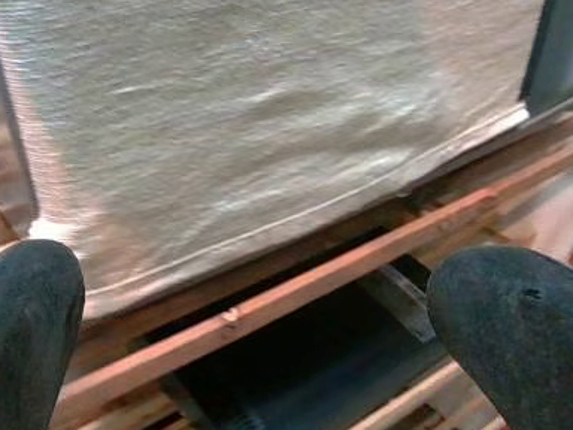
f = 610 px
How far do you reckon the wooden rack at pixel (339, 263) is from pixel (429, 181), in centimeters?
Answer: 8.6 centimeters
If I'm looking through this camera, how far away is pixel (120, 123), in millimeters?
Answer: 229 millimeters
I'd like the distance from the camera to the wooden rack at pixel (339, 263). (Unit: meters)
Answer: 0.339 meters
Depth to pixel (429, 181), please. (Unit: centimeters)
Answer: 38.1 centimeters
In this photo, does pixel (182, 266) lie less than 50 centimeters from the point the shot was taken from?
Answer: Yes
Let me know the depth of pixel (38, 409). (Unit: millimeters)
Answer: 78 millimeters
